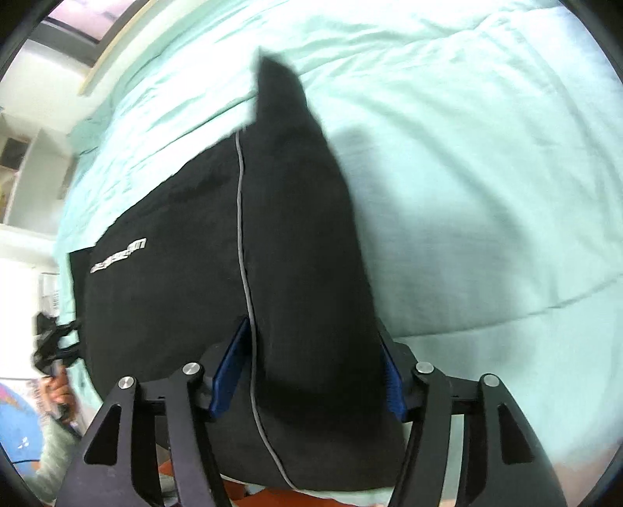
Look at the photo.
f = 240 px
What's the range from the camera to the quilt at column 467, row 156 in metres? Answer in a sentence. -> The range from the camera to the quilt at column 467, row 156 is 0.147 metres.
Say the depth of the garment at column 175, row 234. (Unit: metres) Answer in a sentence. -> In this image, the depth of the garment at column 175, row 234 is roughly 0.152 metres.
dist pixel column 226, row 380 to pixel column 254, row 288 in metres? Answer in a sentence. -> As the crow flies, pixel column 226, row 380 to pixel column 254, row 288 is 0.051 metres.
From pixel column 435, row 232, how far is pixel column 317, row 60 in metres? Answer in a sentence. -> Between pixel column 435, row 232 and pixel column 317, row 60, the distance is 0.253 metres.
